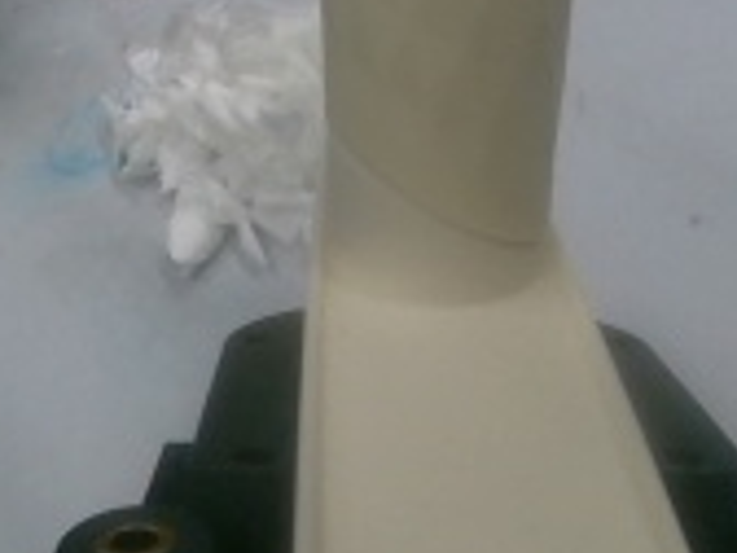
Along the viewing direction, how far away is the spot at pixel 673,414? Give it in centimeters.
About 8.9 centimeters.
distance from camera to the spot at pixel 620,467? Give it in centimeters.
About 8.0 centimeters.
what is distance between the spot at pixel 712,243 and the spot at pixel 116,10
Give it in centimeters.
About 25.8 centimeters.
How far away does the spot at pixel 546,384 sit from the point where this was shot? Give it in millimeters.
About 88 millimeters.
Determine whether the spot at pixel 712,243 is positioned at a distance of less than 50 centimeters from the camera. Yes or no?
Yes.
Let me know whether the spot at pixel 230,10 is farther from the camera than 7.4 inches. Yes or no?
Yes.
